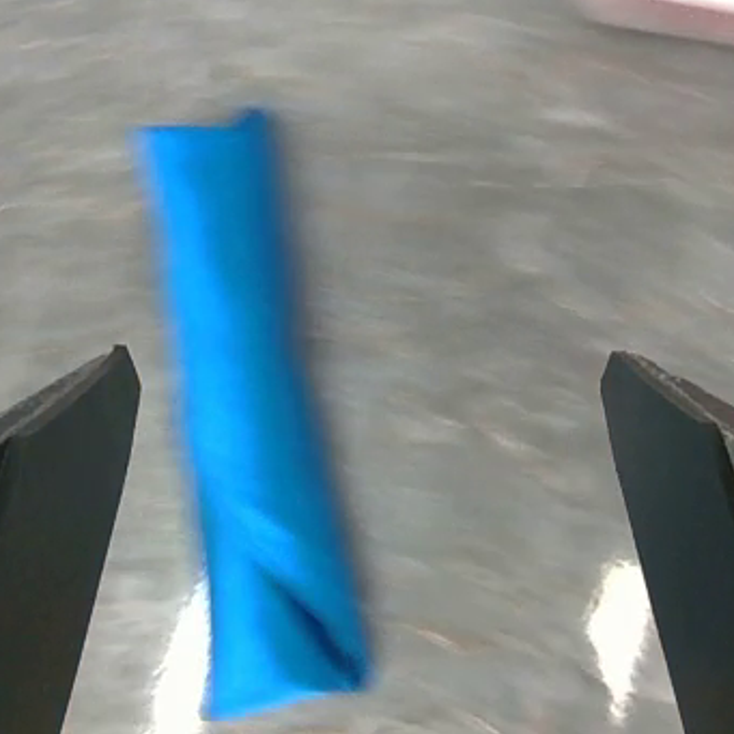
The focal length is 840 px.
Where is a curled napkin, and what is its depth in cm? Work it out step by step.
Location: (289, 642)
Edges: (219, 125), (289, 702)
Span in the image = √((289 − 219)² + (702 − 125)²) = 581 px
True span ≈ 24.2 cm
Distance from the camera = focal length × true span ÷ span in the image = 840 × 24.2 ÷ 581 = 35.0 cm
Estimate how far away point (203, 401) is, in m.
0.35
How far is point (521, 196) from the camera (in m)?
0.38
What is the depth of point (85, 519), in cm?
12.4
